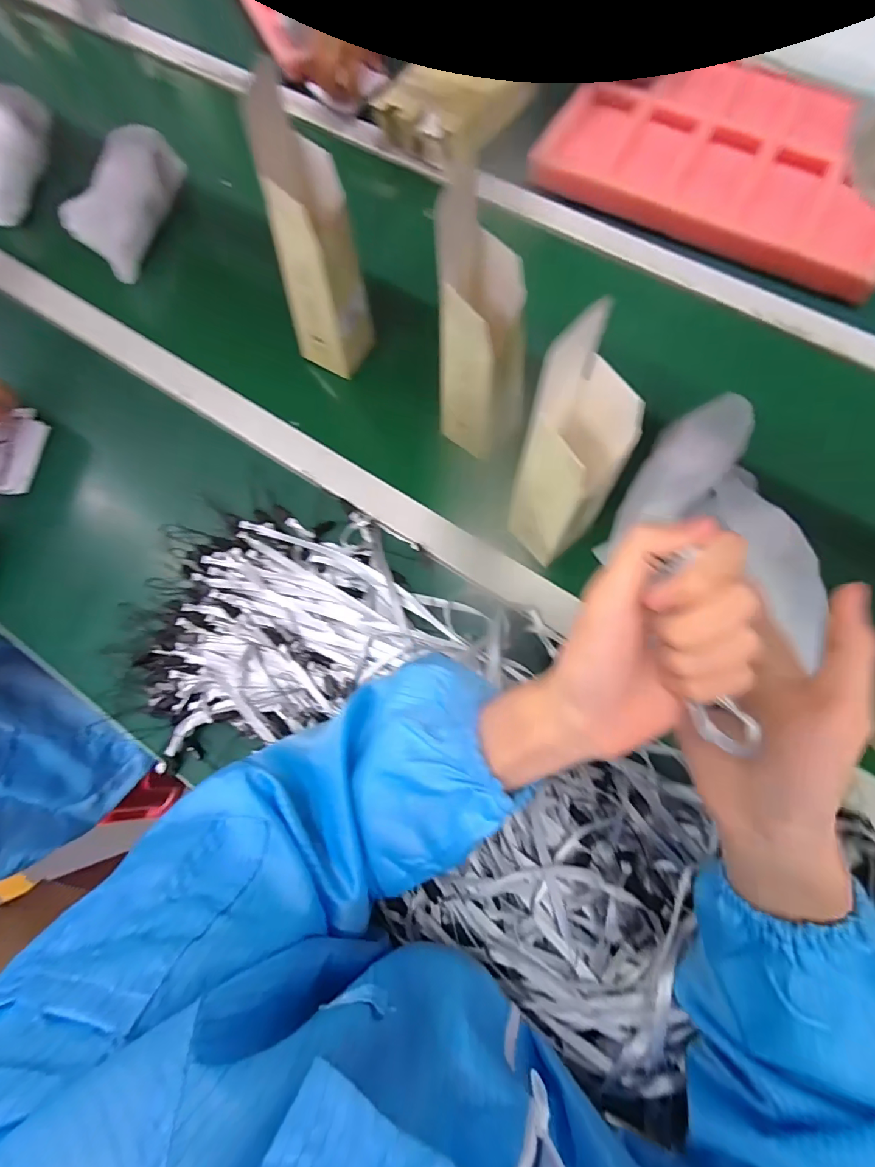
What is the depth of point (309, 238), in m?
0.415
